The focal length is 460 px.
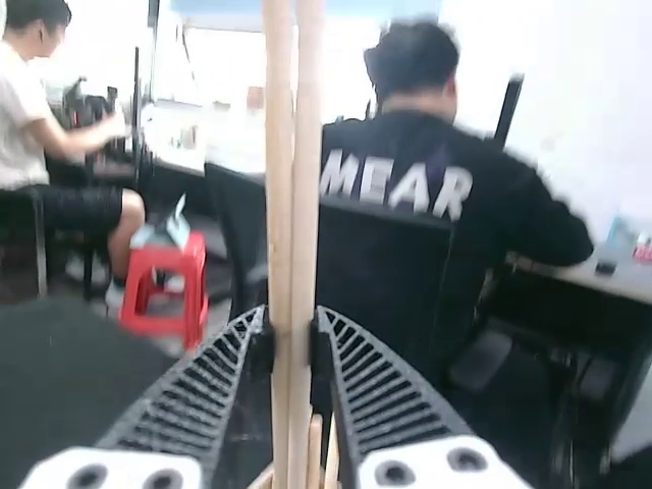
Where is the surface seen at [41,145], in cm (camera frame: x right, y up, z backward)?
(-94.3, 31.7, -157.2)

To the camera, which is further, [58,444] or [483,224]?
[483,224]

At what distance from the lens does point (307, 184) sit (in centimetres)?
12.3

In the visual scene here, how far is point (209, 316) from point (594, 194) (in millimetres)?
1637

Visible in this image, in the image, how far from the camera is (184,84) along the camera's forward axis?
2.535 m

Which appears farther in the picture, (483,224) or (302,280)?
(483,224)

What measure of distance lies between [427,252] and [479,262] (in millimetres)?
136

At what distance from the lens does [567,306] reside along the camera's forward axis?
1.562 m

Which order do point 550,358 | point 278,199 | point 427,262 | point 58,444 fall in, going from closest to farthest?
1. point 278,199
2. point 58,444
3. point 427,262
4. point 550,358

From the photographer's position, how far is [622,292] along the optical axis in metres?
1.369

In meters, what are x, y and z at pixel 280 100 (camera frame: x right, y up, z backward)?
(-0.010, 0.035, -0.117)

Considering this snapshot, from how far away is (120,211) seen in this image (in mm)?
1742

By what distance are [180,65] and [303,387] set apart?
8.804 feet

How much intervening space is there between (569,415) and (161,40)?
2.537m

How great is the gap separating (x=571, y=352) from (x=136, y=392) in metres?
1.573

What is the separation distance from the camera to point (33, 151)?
157.5 cm

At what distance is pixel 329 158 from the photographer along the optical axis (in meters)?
0.798

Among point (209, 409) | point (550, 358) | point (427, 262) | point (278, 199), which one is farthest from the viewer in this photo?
point (550, 358)

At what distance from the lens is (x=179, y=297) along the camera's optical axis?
6.338ft

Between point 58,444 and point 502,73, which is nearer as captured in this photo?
point 58,444

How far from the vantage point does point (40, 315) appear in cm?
56.4

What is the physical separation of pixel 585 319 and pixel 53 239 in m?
1.977

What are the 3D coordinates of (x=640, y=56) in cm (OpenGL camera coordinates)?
(116.1, 66.1, -167.0)
